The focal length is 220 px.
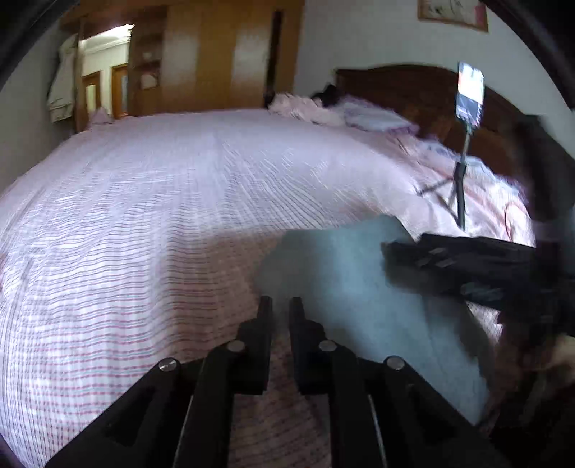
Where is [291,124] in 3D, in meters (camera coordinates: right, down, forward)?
(0.060, -0.524, 0.868)

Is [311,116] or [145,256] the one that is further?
[311,116]

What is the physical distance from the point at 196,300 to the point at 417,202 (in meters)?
0.450

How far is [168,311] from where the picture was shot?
15.9 cm

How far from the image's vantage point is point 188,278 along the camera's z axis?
0.191 meters

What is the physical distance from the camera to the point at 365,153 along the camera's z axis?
0.632m

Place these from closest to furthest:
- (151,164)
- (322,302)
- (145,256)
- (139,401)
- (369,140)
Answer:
(139,401) < (322,302) < (145,256) < (151,164) < (369,140)

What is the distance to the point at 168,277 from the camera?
0.187 m

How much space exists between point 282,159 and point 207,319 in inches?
15.91

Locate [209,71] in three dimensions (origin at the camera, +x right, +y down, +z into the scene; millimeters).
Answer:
(-768, -1924, 1831)

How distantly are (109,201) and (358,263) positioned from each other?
376 millimetres

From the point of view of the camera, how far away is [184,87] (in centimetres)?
185.1

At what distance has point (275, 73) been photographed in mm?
2073

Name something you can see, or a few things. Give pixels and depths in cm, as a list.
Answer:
- striped bedspread (143,215): 26.2 cm
- grey-blue folded pants (359,281): 16.7 cm

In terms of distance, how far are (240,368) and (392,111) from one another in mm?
1665

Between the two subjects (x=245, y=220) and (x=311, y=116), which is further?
(x=311, y=116)

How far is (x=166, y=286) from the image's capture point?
18.0 centimetres

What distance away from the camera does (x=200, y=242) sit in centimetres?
23.2
